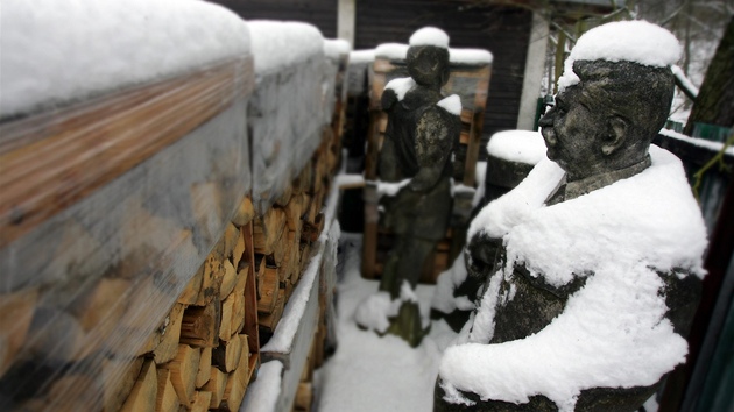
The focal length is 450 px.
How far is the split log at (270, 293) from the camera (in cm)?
170.3
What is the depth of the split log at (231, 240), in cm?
125.1
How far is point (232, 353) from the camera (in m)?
1.341
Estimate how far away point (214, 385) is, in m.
1.297
